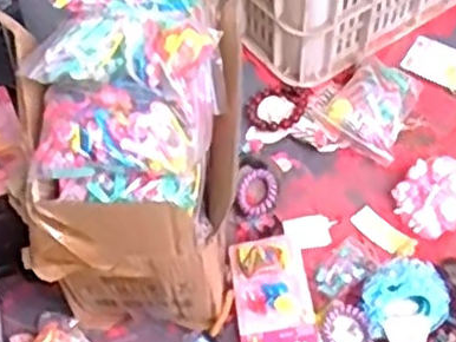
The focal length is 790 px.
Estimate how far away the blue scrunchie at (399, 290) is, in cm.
83.3
